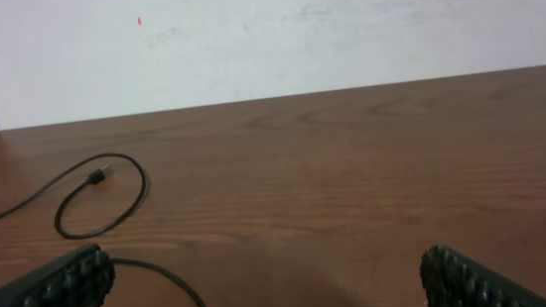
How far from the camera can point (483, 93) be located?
523 millimetres

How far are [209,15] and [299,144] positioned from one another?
0.267m

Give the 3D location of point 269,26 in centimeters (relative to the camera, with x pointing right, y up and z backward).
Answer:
(-0.6, 21.6, -54.1)

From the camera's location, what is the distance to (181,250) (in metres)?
0.320

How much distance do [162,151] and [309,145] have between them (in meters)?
0.221

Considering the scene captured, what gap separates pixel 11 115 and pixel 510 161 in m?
0.816

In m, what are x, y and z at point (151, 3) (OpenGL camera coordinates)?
(-0.197, 0.244, -0.514)

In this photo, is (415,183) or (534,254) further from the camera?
(415,183)

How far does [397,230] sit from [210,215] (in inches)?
7.61

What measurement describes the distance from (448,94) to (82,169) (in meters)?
0.587

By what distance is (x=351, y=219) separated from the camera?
1.078 feet

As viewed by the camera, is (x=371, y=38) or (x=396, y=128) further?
(x=371, y=38)

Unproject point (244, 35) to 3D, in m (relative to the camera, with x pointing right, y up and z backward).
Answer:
(-0.048, 0.203, -0.547)

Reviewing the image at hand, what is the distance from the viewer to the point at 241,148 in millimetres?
468

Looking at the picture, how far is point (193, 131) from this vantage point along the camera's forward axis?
52.7 centimetres

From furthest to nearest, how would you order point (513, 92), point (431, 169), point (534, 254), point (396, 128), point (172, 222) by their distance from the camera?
point (513, 92), point (396, 128), point (431, 169), point (172, 222), point (534, 254)

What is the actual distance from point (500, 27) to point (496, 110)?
0.195 metres

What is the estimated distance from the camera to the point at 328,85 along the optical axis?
1.974 feet

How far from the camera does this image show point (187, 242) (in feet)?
1.077

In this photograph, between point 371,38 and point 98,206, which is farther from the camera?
point 371,38

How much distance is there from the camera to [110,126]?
0.584 m

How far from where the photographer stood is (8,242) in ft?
1.169

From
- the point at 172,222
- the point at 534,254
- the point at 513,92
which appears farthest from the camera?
the point at 513,92
